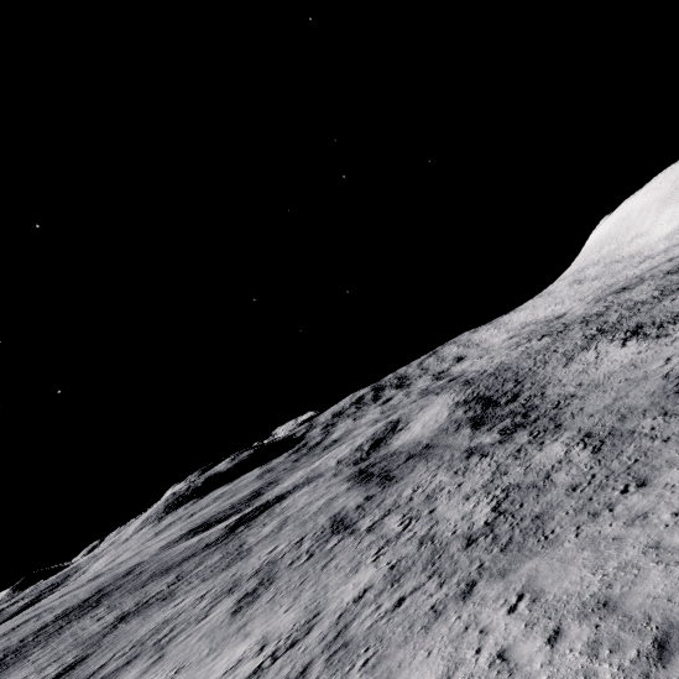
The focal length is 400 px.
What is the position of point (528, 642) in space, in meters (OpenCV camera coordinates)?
(3.54, 5.64, 7.51)

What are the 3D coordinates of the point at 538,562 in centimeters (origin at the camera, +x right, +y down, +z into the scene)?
(542, 603, 1085)

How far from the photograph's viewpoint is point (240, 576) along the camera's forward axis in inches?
1183

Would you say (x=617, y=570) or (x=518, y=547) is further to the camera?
(x=518, y=547)

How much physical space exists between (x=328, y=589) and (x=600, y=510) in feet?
40.3

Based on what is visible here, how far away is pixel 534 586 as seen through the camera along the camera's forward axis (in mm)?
9558

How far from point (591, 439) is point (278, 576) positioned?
19806 millimetres

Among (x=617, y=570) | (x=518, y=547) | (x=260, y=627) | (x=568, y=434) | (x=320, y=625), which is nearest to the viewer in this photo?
(x=617, y=570)

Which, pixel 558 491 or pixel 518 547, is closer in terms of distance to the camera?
pixel 518 547

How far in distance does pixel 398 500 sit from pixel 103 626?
1189 inches

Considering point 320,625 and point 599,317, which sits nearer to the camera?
point 320,625

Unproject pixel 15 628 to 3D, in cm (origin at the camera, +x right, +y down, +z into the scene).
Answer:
(-4352, 3894, 5585)

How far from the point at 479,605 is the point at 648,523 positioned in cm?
464

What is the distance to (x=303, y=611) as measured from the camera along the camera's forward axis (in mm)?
17393

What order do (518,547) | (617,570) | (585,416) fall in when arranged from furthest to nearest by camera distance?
1. (585,416)
2. (518,547)
3. (617,570)

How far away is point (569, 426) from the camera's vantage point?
2498 cm

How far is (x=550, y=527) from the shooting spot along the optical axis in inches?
503

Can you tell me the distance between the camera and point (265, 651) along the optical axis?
1533 centimetres

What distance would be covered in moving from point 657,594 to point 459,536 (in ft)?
33.5

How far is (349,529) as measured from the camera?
89.3 ft

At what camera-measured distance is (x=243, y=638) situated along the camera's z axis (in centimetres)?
1827

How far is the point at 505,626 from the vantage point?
27.9 feet

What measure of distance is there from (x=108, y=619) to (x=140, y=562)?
34.7 metres
